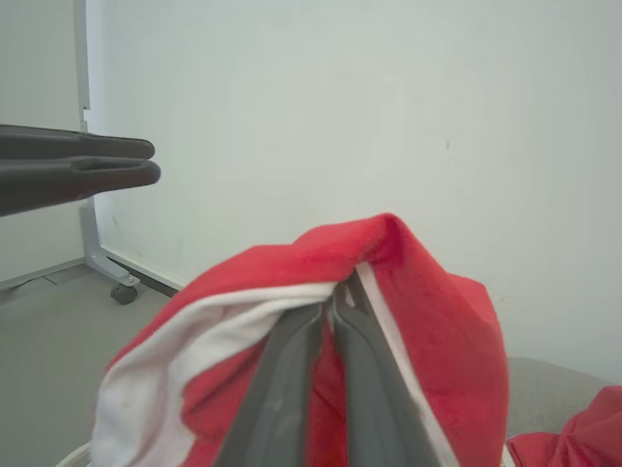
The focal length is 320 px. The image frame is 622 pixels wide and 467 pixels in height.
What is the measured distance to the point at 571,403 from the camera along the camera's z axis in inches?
13.14

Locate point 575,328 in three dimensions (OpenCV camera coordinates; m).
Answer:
(0.468, 0.167, 0.501)

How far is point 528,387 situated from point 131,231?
3.424 ft

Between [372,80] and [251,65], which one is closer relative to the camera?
[372,80]

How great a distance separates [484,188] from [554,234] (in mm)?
138

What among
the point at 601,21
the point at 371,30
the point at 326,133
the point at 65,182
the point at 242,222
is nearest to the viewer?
the point at 65,182

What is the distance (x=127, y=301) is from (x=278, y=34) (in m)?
0.787

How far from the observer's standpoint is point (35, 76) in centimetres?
77.4

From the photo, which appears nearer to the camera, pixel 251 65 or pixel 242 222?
pixel 251 65

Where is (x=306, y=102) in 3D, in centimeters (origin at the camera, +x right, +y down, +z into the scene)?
(-0.8, -25.8, 65.0)

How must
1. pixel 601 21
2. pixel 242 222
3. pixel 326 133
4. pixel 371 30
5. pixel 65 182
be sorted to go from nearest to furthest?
1. pixel 65 182
2. pixel 601 21
3. pixel 371 30
4. pixel 326 133
5. pixel 242 222

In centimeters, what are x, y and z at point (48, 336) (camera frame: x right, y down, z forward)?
(-63.1, 24.7, 77.9)

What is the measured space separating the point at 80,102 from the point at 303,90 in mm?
611

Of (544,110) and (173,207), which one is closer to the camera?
(544,110)

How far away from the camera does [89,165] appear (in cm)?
14.5

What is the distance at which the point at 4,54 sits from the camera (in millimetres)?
718

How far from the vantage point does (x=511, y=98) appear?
48.2cm

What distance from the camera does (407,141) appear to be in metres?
0.573

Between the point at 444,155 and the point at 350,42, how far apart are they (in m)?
0.264

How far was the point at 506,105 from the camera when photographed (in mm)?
487

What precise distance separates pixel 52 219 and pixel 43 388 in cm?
44.6

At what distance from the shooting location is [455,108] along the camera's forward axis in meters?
0.525

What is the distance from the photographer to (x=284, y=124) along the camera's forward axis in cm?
68.2
